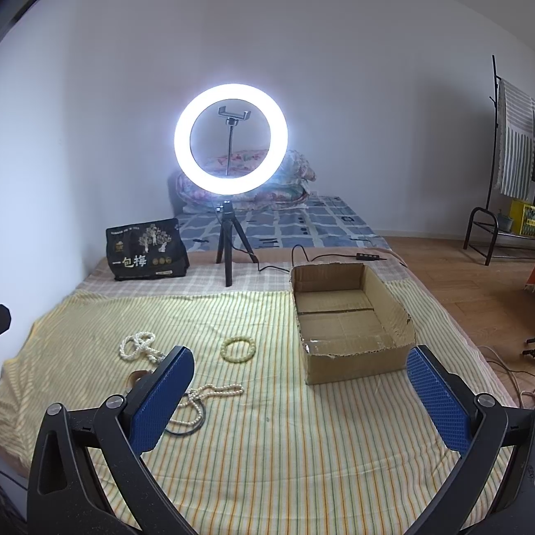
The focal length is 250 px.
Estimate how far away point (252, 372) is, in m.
0.355
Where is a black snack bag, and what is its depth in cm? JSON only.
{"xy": [149, 250], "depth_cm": 58.3}
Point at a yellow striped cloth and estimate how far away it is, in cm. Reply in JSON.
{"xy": [288, 456], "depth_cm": 23.8}
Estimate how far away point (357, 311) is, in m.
0.491
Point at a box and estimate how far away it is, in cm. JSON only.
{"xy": [354, 329], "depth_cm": 44.1}
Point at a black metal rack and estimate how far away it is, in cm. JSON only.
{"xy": [471, 223], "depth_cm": 169.8}
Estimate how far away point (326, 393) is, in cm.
32.5
